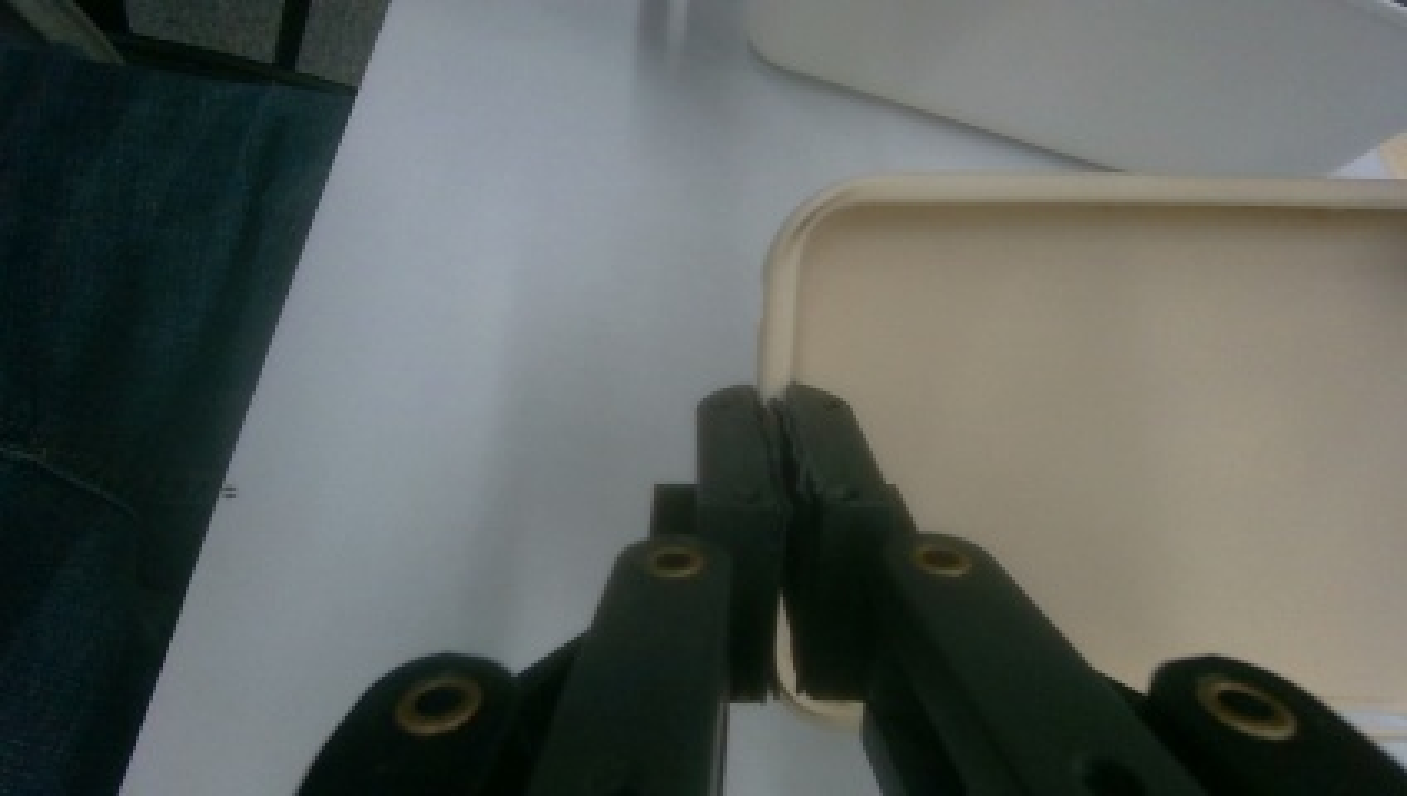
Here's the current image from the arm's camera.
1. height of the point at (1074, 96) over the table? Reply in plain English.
Its height is 3.1 cm.
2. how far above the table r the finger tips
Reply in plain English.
I'd estimate 8.0 cm.
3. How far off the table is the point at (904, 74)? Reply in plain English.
Its height is 1.7 cm.
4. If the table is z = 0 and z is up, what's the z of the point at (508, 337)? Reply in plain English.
It's 0.0 cm up.
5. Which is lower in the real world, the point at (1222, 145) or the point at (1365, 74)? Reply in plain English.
It's the point at (1222, 145).
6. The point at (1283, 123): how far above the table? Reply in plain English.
It's 4.7 cm up.
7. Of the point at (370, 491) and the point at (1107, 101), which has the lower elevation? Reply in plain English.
The point at (370, 491) is lower.
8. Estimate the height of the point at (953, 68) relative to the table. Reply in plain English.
It's 2.6 cm up.
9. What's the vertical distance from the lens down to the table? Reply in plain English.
The camera is at 17.7 cm.
